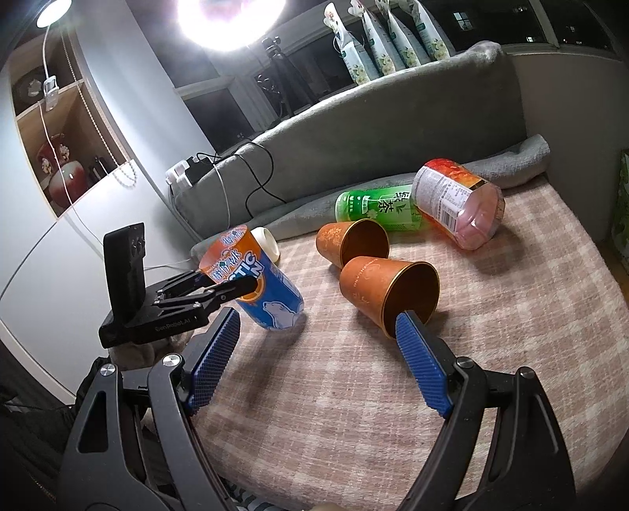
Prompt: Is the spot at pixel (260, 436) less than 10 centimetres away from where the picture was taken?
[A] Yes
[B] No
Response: [B]

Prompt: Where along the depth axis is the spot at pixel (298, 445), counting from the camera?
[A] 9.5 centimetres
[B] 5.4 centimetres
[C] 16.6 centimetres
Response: [C]

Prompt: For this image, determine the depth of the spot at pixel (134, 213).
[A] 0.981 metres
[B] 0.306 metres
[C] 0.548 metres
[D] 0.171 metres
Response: [C]

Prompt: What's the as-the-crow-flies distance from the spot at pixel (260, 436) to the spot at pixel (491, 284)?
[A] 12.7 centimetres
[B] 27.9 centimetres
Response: [B]

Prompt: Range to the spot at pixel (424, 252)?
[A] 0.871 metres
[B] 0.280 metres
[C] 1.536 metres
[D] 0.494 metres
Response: [B]

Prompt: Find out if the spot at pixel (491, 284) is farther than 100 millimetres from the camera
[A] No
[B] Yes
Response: [B]

